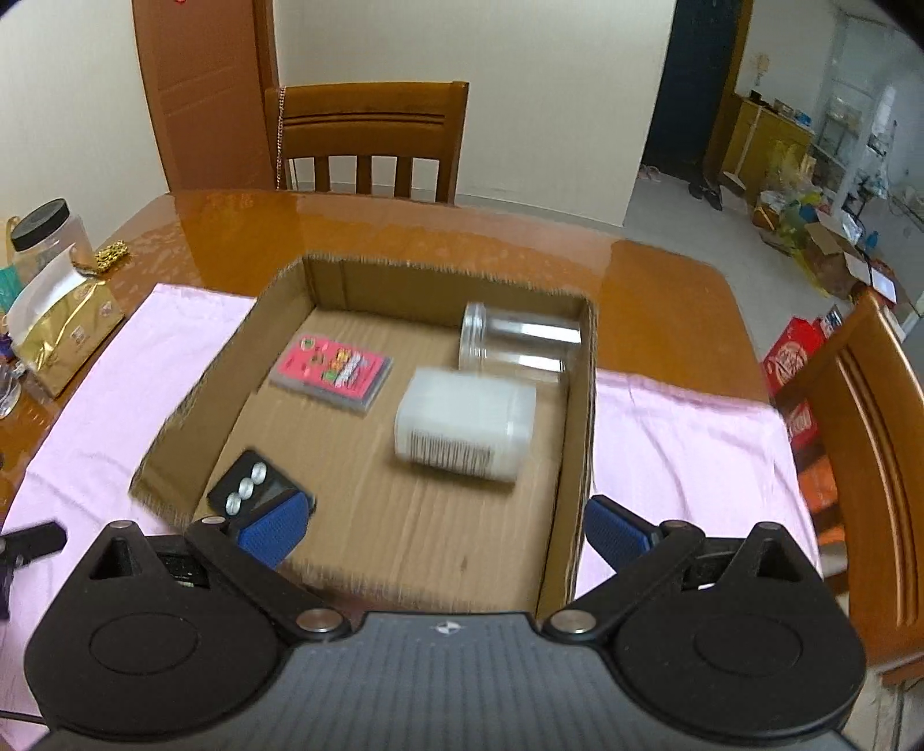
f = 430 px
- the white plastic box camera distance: 0.255 meters
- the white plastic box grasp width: 0.082 meters
